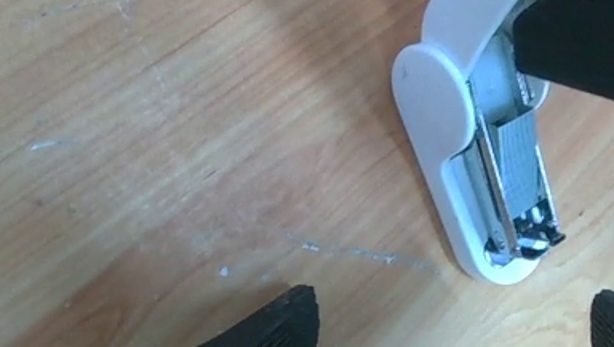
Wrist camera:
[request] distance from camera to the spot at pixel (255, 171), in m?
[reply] 0.151m.
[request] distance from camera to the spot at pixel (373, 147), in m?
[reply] 0.163m.
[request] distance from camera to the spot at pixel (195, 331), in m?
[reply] 0.145m.
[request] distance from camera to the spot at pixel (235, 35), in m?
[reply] 0.150m.
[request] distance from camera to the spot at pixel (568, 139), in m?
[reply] 0.191m.
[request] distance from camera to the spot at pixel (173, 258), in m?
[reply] 0.144m.
